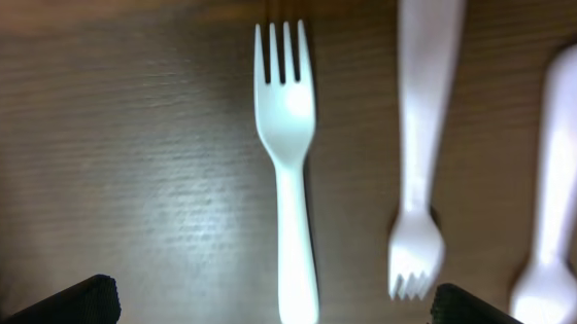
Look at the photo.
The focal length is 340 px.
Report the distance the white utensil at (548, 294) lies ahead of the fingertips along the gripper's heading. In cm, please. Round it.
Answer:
Around 7 cm
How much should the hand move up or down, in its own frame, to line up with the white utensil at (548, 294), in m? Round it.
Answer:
Down: 0.06 m
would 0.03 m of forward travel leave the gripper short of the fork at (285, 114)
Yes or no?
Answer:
Yes
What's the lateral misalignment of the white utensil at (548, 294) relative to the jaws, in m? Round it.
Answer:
Right: 0.15 m
